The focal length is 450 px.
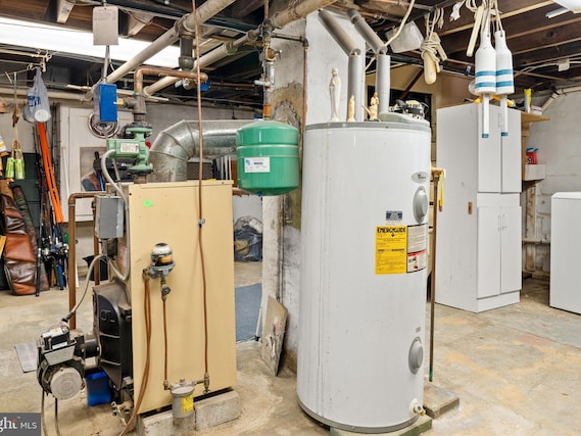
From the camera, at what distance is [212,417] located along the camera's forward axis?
2.14m

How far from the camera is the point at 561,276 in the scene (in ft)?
13.1

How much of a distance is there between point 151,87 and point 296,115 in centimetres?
228

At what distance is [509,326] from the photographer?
3566 mm

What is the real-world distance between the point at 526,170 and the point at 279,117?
3.65 metres

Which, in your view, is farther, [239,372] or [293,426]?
[239,372]

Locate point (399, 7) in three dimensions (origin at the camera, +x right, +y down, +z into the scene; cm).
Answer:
(65, -126, 267)

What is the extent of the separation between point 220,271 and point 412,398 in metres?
1.08

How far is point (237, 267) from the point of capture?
5.85 m

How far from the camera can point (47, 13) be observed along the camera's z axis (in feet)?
9.50

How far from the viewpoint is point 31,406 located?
91.8 inches

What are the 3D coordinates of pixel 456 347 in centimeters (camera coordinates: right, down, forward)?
(116, 91, 311)

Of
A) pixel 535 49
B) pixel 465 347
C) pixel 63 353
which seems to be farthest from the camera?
pixel 535 49

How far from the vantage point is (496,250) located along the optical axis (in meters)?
4.02

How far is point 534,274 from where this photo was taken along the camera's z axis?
531cm

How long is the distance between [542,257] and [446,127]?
2331 mm

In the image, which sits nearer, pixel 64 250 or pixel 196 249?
pixel 196 249

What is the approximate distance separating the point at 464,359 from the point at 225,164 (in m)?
4.00

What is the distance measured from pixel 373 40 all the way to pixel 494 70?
2.02 feet

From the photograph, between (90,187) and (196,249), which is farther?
(90,187)

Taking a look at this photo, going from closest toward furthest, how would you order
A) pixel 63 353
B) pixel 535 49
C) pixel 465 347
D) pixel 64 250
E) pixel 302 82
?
pixel 63 353 → pixel 302 82 → pixel 465 347 → pixel 535 49 → pixel 64 250

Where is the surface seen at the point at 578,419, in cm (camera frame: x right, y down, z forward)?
(143, 100, 220)

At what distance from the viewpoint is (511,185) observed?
414 centimetres
